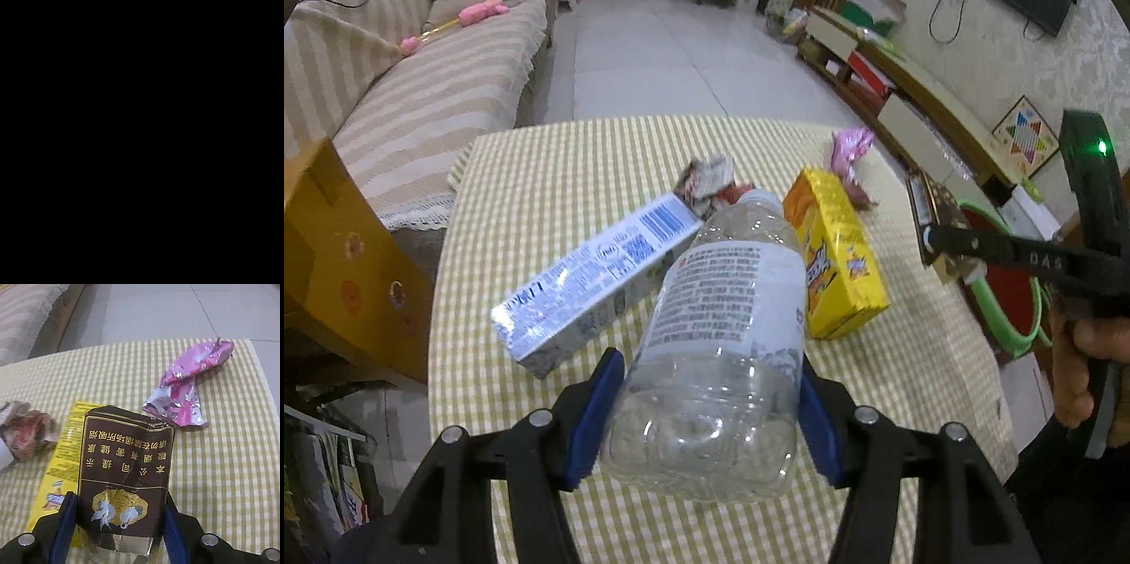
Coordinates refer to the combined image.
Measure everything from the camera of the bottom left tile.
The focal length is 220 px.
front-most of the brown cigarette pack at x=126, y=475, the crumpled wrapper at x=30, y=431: brown cigarette pack
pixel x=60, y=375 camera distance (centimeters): 33.0
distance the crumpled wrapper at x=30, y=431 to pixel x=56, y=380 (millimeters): 122
